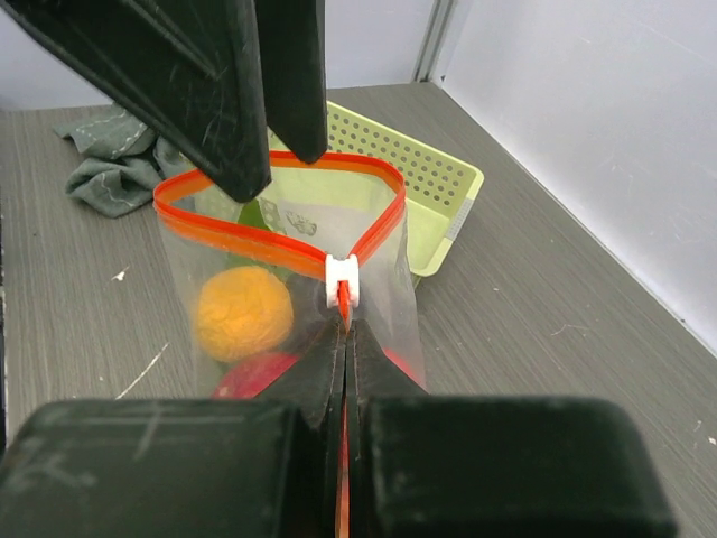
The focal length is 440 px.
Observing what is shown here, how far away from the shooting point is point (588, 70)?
60.8 cm

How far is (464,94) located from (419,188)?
1.135 feet

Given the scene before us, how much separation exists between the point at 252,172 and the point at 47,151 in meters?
0.547

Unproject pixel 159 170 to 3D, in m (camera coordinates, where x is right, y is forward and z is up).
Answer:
(-0.225, 0.511, 0.120)

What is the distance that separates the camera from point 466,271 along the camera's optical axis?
1.763 feet

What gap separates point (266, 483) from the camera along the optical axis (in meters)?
0.034

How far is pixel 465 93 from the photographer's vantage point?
818 mm

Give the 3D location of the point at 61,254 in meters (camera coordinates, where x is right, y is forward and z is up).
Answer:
(-0.298, 0.445, 0.020)

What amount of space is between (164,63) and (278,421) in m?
0.117

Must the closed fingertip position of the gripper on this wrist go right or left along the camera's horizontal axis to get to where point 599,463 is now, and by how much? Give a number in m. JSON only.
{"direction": "right", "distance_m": 0.020}

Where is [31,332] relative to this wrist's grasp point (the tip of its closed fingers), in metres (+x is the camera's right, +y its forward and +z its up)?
(-0.284, 0.239, -0.034)

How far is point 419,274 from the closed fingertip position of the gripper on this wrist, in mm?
268

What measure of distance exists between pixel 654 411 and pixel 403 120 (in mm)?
546

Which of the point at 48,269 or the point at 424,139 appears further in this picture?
the point at 424,139

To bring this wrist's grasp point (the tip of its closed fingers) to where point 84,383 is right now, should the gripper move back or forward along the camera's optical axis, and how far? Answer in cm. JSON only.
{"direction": "forward", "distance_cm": 21.8}

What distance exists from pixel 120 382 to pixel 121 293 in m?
0.097

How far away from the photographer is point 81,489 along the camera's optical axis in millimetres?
31

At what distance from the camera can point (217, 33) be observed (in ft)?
0.380

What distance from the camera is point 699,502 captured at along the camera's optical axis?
402 millimetres

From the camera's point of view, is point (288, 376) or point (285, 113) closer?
point (288, 376)

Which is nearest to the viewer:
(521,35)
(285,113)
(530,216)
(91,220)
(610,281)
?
(285,113)

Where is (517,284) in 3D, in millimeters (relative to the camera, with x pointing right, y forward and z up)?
(202, 540, -12)

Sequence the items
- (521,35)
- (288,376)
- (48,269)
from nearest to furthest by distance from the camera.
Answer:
(288,376) → (48,269) → (521,35)

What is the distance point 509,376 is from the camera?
45.2 cm

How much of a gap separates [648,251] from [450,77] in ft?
1.564

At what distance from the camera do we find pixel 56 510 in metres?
0.030
